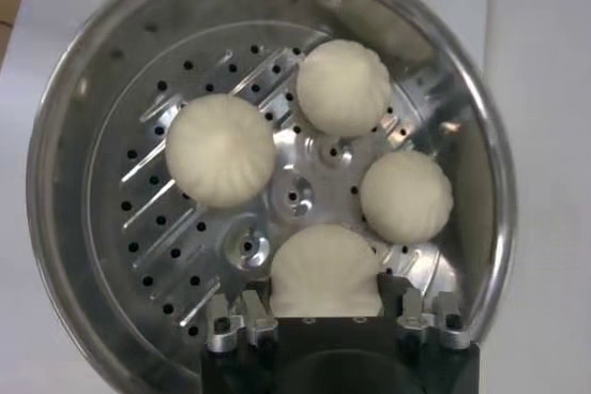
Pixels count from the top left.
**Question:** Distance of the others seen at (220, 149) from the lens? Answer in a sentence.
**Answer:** From where the picture was taken, the others seen at (220, 149) is about 21.2 cm away.

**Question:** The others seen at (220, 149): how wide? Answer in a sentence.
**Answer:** Side to side, the width of the others seen at (220, 149) is about 7.1 cm.

